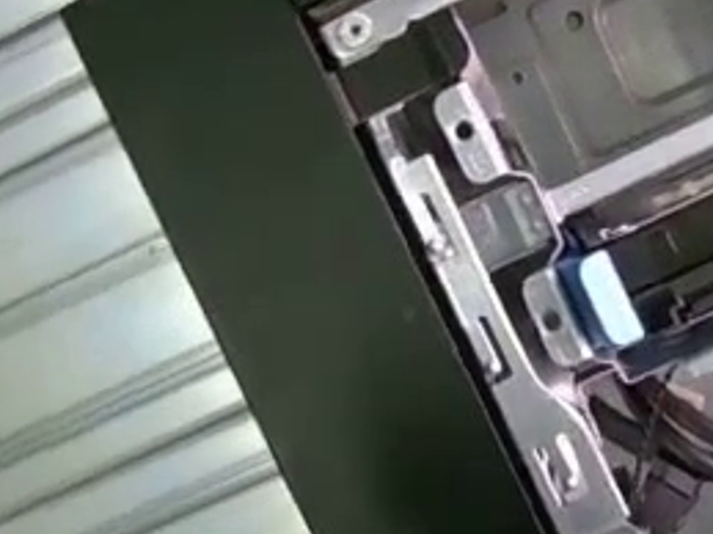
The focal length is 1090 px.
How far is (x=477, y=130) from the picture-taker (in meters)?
0.189

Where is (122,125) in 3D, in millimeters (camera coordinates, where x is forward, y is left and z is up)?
(183, 38, 23)

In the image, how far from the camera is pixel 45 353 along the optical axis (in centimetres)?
38.1

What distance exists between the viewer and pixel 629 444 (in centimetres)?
28.8

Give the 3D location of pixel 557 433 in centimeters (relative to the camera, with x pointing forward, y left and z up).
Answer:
(18.1, -3.4, -2.8)

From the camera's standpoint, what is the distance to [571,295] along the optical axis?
0.191m

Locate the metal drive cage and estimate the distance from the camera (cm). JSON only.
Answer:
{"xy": [670, 34], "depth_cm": 33.1}

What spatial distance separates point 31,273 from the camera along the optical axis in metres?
0.380

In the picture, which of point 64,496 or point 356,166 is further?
point 64,496

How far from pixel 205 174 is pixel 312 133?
0.75 inches

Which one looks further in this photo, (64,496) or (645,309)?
(64,496)

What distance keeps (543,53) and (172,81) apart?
18.3cm

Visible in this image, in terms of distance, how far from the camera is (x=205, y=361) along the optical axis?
0.372m

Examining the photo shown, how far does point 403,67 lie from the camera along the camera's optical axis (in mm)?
179

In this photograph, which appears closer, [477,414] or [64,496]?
[477,414]

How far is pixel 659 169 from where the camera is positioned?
187 mm

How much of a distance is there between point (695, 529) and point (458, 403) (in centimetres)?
19.9
